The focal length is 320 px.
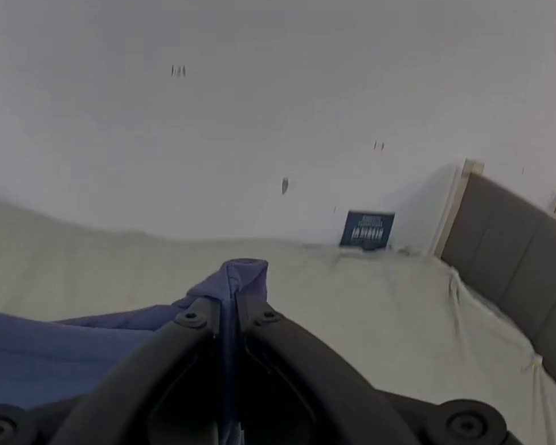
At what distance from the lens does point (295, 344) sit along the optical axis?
0.082m

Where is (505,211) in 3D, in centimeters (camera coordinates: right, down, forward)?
(64.4, 0.1, 79.0)

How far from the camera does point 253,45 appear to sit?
0.758 m

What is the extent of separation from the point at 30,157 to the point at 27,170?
46mm

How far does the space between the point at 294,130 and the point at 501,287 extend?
0.735 metres

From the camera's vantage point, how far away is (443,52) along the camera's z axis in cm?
85.2

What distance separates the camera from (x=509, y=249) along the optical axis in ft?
2.480

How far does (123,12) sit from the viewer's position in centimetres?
65.0

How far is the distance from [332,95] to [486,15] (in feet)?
2.183

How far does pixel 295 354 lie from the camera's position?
7.8cm

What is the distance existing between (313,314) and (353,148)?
1.640 ft

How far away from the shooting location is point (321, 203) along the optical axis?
100.5 centimetres

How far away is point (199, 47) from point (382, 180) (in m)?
0.686

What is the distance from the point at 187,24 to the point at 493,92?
1.047m

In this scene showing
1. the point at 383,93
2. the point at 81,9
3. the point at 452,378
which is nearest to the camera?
the point at 452,378

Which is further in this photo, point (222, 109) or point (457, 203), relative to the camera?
point (457, 203)

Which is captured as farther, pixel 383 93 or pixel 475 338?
pixel 383 93

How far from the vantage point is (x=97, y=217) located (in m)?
0.894

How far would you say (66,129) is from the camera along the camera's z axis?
76.2 cm

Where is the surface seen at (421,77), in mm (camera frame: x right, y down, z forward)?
(459, -423, 876)

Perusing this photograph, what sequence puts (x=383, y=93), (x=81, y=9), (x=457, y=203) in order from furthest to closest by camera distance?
(x=457, y=203) → (x=383, y=93) → (x=81, y=9)

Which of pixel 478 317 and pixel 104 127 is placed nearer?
pixel 478 317

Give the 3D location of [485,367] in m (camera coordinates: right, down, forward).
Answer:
(0.456, 0.335, 0.590)
